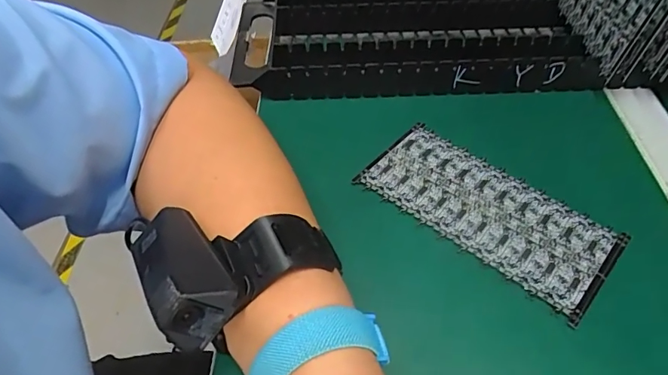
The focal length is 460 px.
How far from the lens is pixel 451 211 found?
31.4 centimetres

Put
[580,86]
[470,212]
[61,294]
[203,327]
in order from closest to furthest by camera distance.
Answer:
[203,327]
[61,294]
[470,212]
[580,86]

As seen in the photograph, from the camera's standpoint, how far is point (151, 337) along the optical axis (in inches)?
19.86

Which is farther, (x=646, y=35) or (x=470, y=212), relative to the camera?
(x=646, y=35)

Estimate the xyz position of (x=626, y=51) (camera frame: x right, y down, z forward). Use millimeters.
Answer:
(230, -107, 363)

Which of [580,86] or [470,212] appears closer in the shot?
[470,212]

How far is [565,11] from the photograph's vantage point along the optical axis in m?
0.439

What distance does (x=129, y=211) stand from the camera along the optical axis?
0.284m

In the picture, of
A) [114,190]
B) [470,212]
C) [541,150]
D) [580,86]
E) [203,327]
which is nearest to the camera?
[203,327]

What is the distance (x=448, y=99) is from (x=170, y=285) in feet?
0.990

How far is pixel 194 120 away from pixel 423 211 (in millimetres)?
161

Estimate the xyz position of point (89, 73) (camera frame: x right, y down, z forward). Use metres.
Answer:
(-0.129, -0.060, 0.244)

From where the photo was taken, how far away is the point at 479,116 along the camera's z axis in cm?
41.9

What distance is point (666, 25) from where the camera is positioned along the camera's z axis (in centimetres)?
34.4

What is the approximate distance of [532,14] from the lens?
452 millimetres

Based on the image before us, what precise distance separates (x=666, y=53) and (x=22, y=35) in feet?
1.444

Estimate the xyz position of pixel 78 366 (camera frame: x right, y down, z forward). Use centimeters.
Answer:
(-13.2, 9.3, 23.9)

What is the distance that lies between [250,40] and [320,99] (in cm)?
10.7

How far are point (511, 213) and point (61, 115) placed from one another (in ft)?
0.902

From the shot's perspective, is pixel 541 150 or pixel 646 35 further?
pixel 541 150

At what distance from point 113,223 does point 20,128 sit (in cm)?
8.7

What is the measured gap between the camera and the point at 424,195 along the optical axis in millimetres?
323

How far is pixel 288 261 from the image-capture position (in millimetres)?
206
